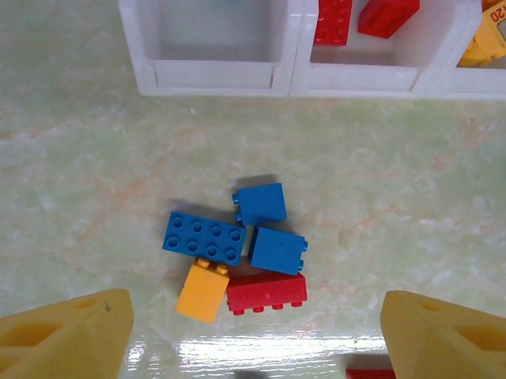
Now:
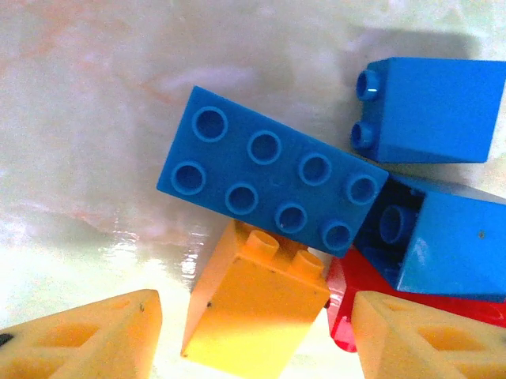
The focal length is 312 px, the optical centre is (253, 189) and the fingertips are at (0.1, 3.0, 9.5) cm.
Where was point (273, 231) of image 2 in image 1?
[207, 258]
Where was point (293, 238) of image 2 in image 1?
[214, 259]
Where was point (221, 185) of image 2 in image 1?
[184, 243]
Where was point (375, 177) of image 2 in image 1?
[240, 231]
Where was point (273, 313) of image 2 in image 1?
[207, 289]
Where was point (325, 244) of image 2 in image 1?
[227, 259]
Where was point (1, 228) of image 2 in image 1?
[101, 280]
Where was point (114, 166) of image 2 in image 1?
[145, 246]
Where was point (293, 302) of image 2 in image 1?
[214, 284]
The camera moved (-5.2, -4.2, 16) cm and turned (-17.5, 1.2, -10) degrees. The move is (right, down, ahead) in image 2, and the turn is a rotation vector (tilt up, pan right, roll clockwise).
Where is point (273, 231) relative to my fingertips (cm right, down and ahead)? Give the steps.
Match in image 1: (207, 258)
Lens distortion: small
Without the rotation = (207, 258) rotated by (17.5, -1.2, 10) degrees = (198, 153)
Shift in y = 153 - 231 = -78 px
Pixels from centre = 153 - 189 = -36 px
Depth = (focal length · move down - pixels from centre · move ahead) / shift = (312 · (-4.2) - (-36) · 16) / (-78) = (-1310.4 - (-576)) / (-78) = -734.4 / (-78) = 9.4 cm
Right of the camera = (x - centre x) · depth / focal length = (273 - 253) · 9.4 / 312 = 0.6 cm
Down from the camera = (y - centre y) · depth / focal length = (231 - 189) · 9.4 / 312 = 1.3 cm
From the fingertips = (right, down, depth) - fingertips = (0.6, 1.3, 9.4) - (0.1, 3.0, 9.5) = (0.5, -1.7, -0.1) cm
Would the fingertips close on that exact spot? maybe
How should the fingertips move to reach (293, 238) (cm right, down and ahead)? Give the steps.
Match in image 1: (214, 259)
Lens distortion: small
Without the rotation = (214, 259) rotated by (17.5, -1.2, 10) degrees = (205, 155)
Shift in x = 205 - 293 = -88 px
Pixels from centre = 205 - 253 = -48 px
Depth = (focal length · move right - pixels from centre · move ahead) / shift = (312 · (-5.2) - (-48) · 16) / (-88) = (-1622.4 - (-768)) / (-88) = -854.4 / (-88) = 9.7 cm
Right of the camera = (x - centre x) · depth / focal length = (293 - 253) · 9.7 / 312 = 1.2 cm
Down from the camera = (y - centre y) · depth / focal length = (238 - 189) · 9.7 / 312 = 1.5 cm
From the fingertips = (right, down, depth) - fingertips = (1.2, 1.5, 9.7) - (0.1, 3.0, 9.5) = (1.1, -1.5, 0.2) cm
Would the fingertips close on that exact spot? maybe
